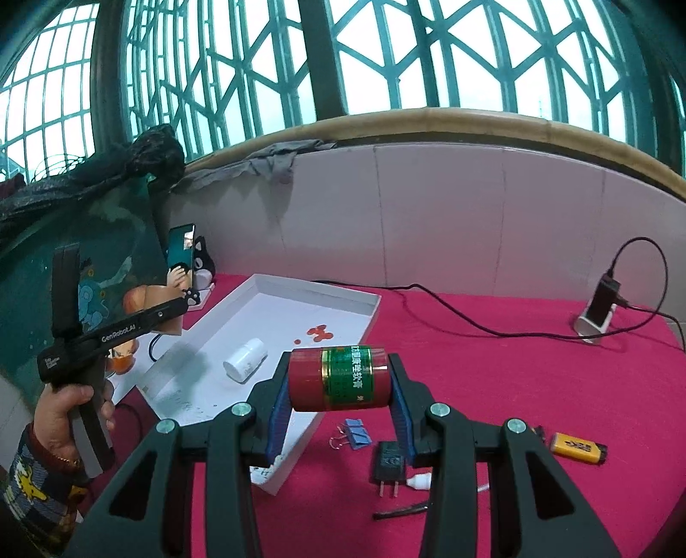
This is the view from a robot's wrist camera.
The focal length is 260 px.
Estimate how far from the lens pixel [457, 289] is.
About 425 millimeters from the camera.
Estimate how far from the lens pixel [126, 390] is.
304 millimeters.
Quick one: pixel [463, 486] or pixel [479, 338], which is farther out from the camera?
pixel [479, 338]
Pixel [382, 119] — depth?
Approximately 351 millimeters.
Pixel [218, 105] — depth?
About 588 millimeters.
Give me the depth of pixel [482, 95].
I'd say 401 millimeters.
